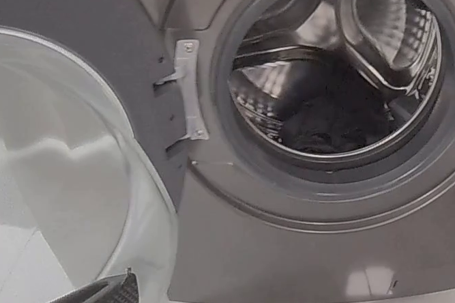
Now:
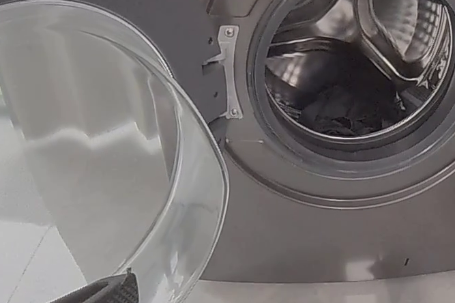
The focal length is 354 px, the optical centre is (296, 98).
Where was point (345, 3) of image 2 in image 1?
[327, 8]
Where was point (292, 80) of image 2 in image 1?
[274, 91]
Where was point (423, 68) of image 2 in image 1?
[412, 76]
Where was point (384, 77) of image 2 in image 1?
[371, 87]
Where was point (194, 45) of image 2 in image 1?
[141, 66]
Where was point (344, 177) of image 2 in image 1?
[323, 199]
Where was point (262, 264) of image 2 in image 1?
[241, 287]
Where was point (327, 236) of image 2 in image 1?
[307, 259]
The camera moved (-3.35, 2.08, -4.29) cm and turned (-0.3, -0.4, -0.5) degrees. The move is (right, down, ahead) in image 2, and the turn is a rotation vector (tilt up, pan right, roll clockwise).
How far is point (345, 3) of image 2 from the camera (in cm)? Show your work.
In image 1: (327, 8)
Lens distortion: small
Without the rotation = (327, 8) rotated by (0.3, 0.4, 0.5) degrees = (330, 6)
Parallax in x = 330 - 345 = -15 px
Pixels from centre = 330 - 296 = 34 px
Depth = (focal length * move right - pixels from centre * move ahead) / parallax = (354 * (-3.35) - 34 * (-4.29)) / (-15) = (-1185.9 - (-145.86)) / (-15) = -1040.04 / (-15) = 69.3 cm
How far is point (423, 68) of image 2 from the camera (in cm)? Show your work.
In image 1: (412, 76)
Lens distortion: small
Without the rotation = (412, 76) rotated by (0.3, 0.4, 0.5) degrees = (415, 75)
Parallax in x = 415 - 423 = -8 px, too small to triangulate
Depth by eye ~ 79.5 cm
